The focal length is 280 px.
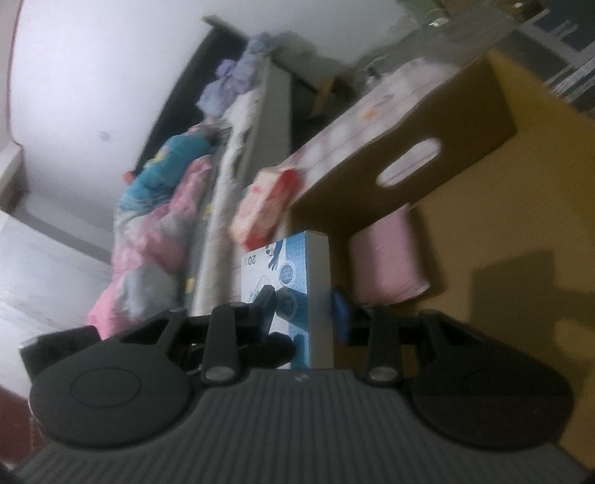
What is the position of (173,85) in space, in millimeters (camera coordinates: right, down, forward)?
(-968, -1066, 1703)

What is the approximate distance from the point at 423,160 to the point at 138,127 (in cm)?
245.3

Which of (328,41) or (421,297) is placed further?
(328,41)

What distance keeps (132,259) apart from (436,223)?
35.29 inches

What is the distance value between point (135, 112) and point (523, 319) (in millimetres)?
2525

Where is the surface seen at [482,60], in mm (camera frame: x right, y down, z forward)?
(152, -142, 167)

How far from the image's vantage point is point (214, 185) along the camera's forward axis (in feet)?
3.210

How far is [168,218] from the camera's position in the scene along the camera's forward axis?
0.968 meters

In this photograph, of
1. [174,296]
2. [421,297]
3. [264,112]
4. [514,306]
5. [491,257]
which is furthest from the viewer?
[264,112]

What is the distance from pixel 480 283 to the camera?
0.219 m

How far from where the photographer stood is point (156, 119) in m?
1.938

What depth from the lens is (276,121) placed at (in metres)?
1.182

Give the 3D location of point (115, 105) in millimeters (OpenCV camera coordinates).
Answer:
(-1567, -1028, 1764)

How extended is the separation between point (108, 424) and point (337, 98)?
152.0cm

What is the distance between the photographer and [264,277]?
149 mm

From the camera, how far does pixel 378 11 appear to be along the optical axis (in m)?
1.286

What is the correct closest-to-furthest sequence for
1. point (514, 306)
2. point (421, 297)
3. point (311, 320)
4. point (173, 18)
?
point (311, 320)
point (514, 306)
point (421, 297)
point (173, 18)

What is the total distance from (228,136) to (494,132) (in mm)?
1068

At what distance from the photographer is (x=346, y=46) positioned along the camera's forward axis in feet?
4.973

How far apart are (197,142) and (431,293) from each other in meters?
1.204

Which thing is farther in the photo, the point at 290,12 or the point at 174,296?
the point at 290,12

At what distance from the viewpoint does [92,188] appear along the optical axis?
8.376ft
